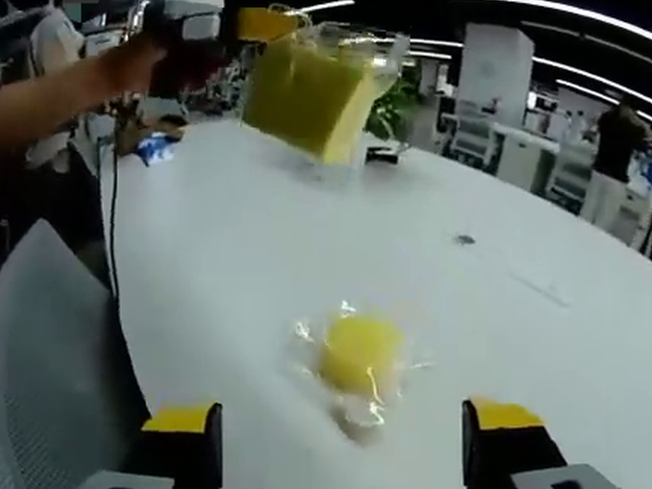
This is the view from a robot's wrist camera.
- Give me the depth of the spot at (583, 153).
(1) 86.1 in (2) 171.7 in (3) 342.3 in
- 1
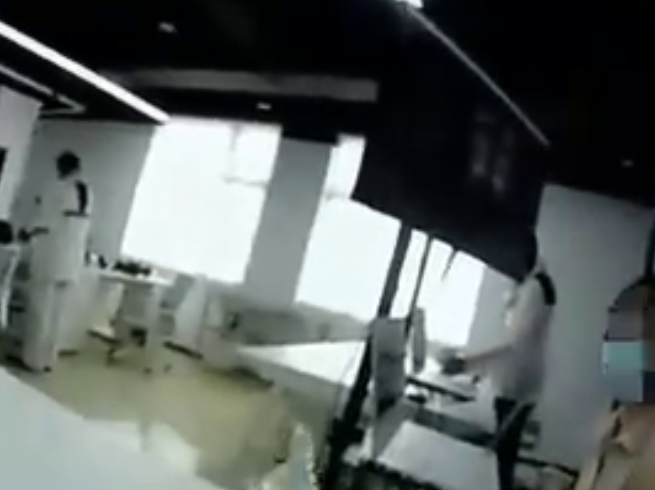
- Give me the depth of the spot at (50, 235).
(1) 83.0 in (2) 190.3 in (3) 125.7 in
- 3
